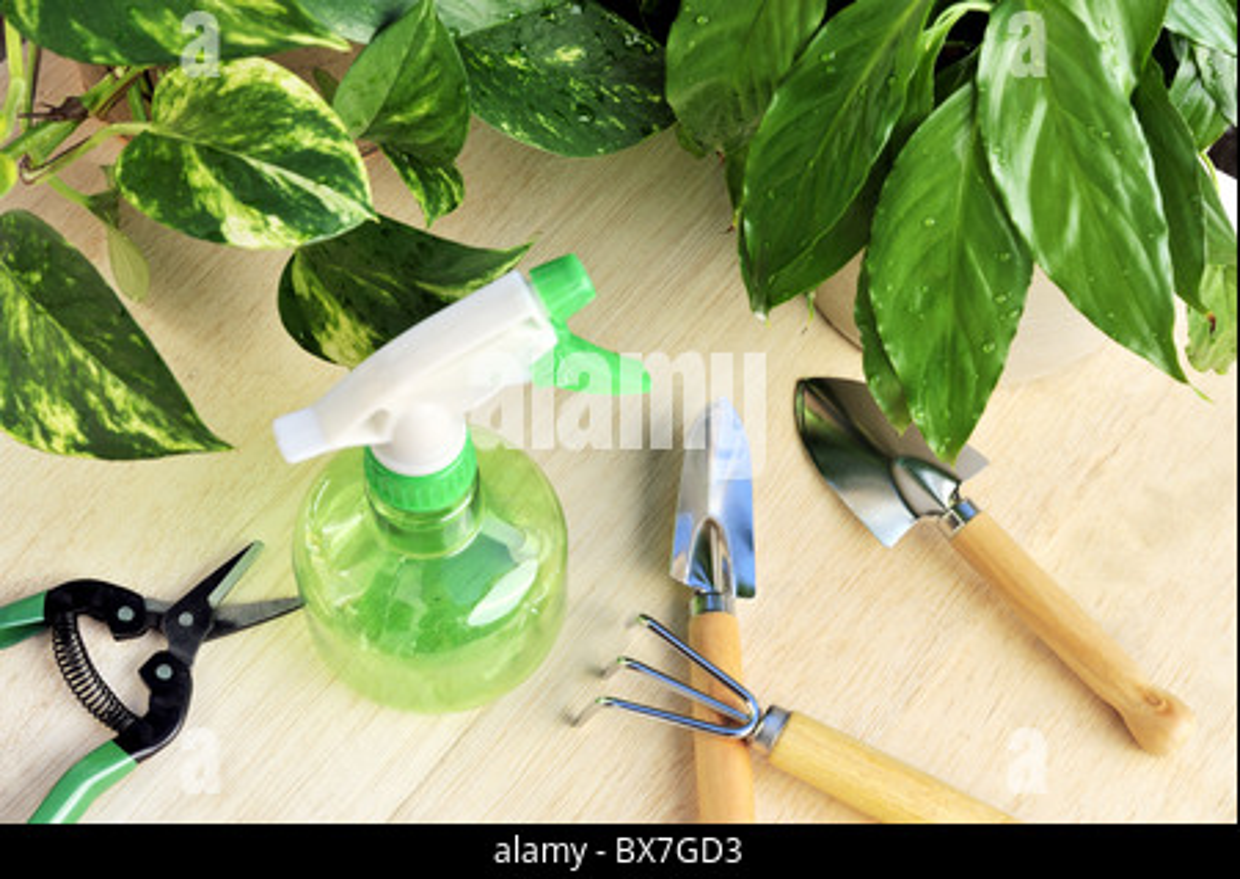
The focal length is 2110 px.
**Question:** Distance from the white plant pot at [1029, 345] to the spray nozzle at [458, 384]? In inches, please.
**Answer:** 10.0

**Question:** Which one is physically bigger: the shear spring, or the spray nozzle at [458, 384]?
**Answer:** spray nozzle

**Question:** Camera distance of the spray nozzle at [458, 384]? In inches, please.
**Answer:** 23.0

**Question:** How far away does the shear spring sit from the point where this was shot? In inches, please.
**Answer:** 28.0

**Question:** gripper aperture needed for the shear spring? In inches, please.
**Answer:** 0.4

